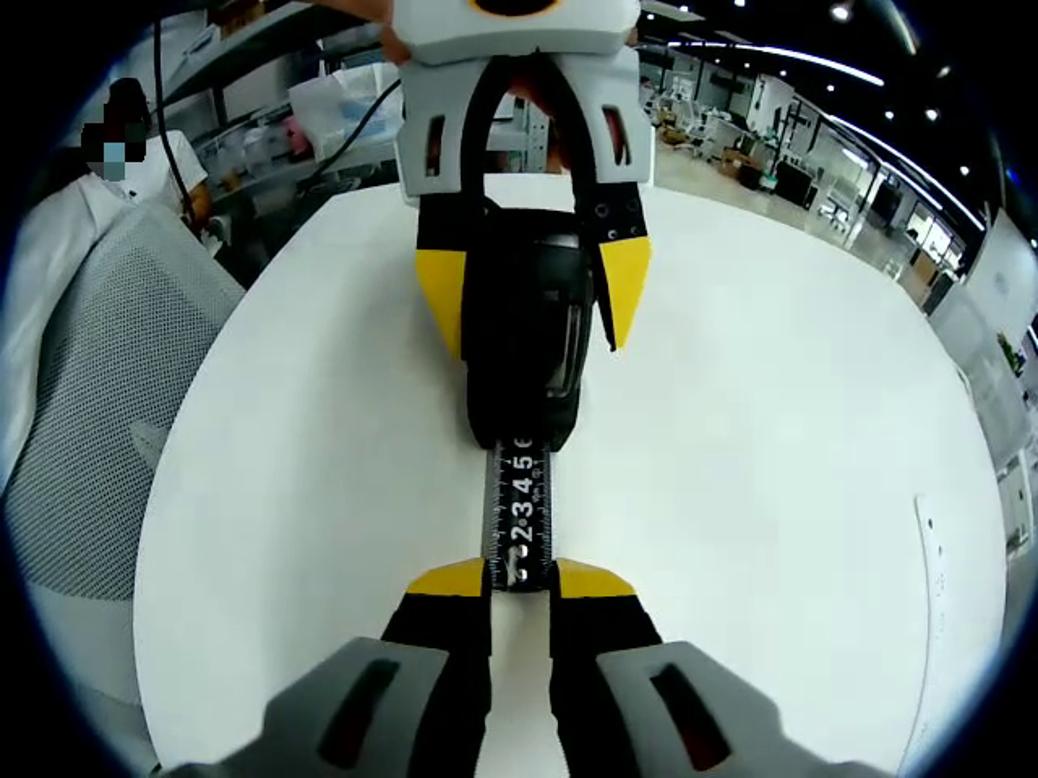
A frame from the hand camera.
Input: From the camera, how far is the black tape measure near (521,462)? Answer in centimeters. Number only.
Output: 13
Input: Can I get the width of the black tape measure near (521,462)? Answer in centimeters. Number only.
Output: 2
